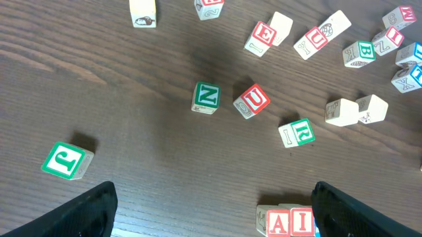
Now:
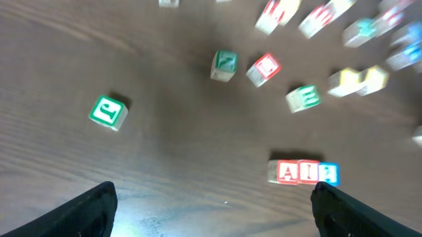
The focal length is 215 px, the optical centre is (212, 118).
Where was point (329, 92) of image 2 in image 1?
[327, 121]
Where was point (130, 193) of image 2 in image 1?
out of view
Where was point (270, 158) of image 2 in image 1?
[259, 202]
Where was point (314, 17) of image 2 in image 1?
[310, 38]
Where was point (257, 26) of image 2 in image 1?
[246, 47]
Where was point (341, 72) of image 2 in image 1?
[340, 101]
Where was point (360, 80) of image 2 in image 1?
[361, 109]
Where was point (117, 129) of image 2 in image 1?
[80, 177]
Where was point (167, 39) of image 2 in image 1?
[141, 66]
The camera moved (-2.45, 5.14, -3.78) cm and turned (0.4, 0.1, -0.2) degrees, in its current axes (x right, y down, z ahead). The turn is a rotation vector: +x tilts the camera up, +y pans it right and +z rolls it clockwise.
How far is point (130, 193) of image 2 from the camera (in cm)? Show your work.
Same point in image 1: out of view, so can't triangulate
Depth by eye ≈ 26.1 cm
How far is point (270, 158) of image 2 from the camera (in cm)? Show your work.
Same point in image 1: (259, 202)
Lens distortion: small
Without the rotation = (259, 202) rotated by (-0.4, -0.1, 0.2) degrees = (258, 204)
Disparity in y = 204 − 158 = 46 px
Pixels from centre = 204 − 118 = 86 px
Depth = (focal length × move down − pixels from centre × move ahead) ÷ disparity = (215 × 5.14 − 86 × (-3.78)) ÷ 46 = (1105.1 − (-325.08)) ÷ 46 = 1430.18 ÷ 46 = 31.1 cm
